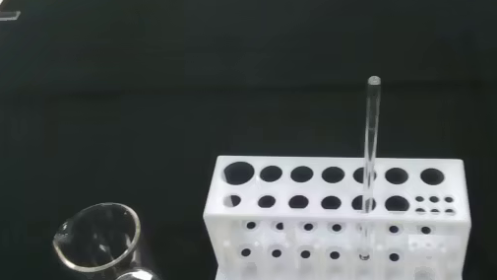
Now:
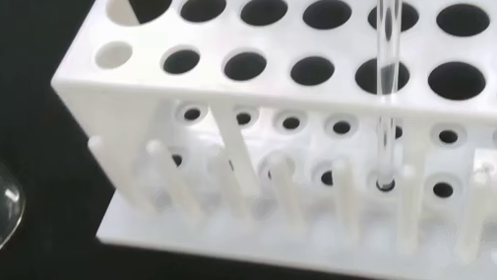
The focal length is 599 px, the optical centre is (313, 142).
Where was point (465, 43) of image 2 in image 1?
[399, 187]
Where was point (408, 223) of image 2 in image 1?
[379, 273]
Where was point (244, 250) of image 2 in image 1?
out of view
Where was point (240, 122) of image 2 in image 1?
[278, 228]
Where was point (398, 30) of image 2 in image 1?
[372, 182]
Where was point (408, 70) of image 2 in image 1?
[375, 200]
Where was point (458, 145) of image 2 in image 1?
[399, 233]
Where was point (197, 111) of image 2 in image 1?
[252, 223]
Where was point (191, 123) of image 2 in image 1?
[251, 230]
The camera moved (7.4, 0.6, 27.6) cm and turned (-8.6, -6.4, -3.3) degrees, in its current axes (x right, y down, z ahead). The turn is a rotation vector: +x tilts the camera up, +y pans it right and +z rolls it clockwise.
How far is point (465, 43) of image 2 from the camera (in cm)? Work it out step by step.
Match in image 1: (399, 187)
Lens distortion: small
Corrected for the turn = (399, 187) rotated by (8.6, 6.4, 3.3) degrees = (469, 104)
Disparity in y = 104 - 43 = 61 px
Pixels from centre = 104 - 142 = -38 px
Depth = (focal length · move down - pixels from centre · move ahead) / disparity = (599 · 0.6 - (-38) · 27.6) / 61 = (359.4 - (-1048.8)) / 61 = 1408.2 / 61 = 23.1 cm
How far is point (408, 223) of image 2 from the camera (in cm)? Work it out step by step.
Match in image 1: (379, 273)
Lens distortion: small
Corrected for the turn = (379, 273) rotated by (8.6, 6.4, 3.3) degrees = (441, 188)
Disparity in y = 188 - 223 = -35 px
Pixels from centre = 188 - 142 = 46 px
Depth = (focal length · move down - pixels from centre · move ahead) / disparity = (599 · 0.6 - 46 · 27.6) / (-35) = (359.4 - 1269.6) / (-35) = -910.2 / (-35) = 26.0 cm
